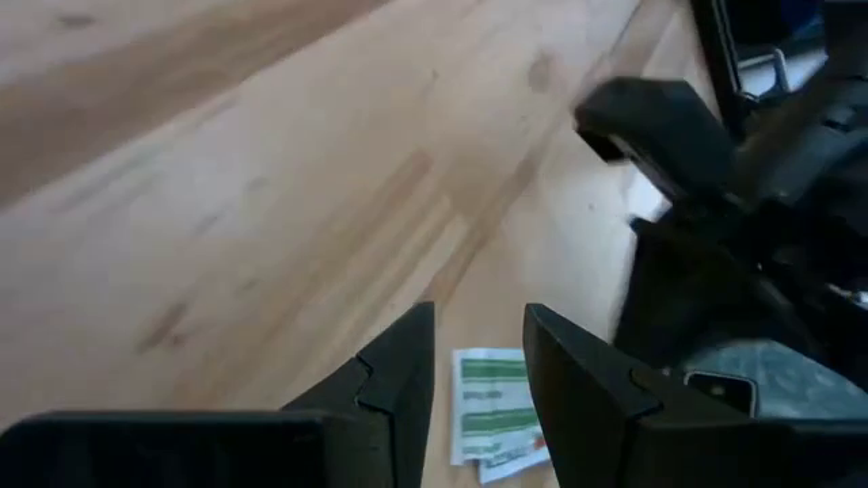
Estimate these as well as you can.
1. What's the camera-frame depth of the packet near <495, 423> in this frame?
I'd say 6.9 inches.
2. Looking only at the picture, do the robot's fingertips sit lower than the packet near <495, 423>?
No.
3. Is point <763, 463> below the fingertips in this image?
Yes.
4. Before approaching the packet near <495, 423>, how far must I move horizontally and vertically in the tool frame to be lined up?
The gripper should go 0.5 inches right and 2.8 inches down.
